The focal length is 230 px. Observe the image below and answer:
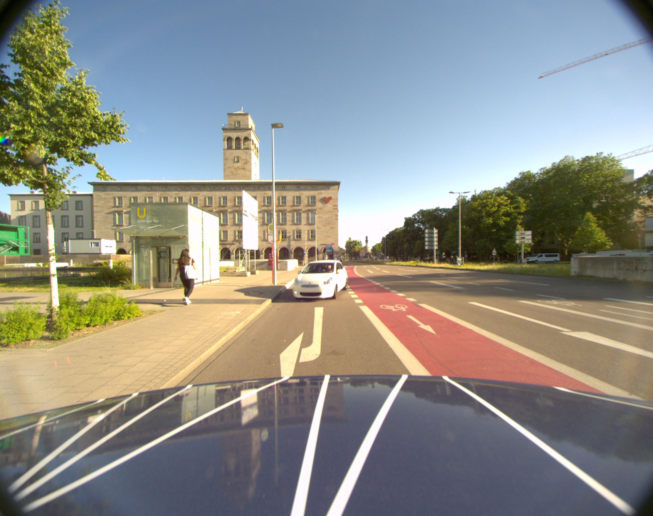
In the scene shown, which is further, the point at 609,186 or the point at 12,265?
the point at 609,186

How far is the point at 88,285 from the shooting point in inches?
483

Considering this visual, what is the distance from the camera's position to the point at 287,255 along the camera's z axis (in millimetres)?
59464

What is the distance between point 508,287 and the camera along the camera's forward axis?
10900 millimetres

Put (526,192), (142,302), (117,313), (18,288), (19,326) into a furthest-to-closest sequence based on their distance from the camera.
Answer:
(526,192), (18,288), (142,302), (117,313), (19,326)

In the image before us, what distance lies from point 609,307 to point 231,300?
12.1 meters

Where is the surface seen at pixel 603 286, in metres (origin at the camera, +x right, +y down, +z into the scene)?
(12.34, 1.14, 10.25)

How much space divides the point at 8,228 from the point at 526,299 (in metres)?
80.2

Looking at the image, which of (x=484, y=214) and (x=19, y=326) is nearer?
(x=19, y=326)

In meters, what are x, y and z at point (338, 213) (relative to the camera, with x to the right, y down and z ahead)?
(2.75, -11.41, 56.08)

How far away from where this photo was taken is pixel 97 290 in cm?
1128

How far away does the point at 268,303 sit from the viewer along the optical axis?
8297mm

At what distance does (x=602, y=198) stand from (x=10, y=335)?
86092mm

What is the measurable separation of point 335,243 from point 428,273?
37.0 m

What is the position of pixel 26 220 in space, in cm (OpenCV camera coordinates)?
(-7658, -1013, 5820)

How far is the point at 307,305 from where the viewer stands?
834 centimetres

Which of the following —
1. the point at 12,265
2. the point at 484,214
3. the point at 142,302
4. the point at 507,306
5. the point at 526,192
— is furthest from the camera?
the point at 526,192

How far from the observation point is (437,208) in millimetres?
72974

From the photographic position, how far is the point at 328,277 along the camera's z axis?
868 cm

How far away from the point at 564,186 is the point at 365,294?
72.0 m

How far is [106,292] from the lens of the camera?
1043 centimetres

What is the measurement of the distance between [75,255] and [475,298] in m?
62.7

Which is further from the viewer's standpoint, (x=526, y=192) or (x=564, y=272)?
(x=526, y=192)
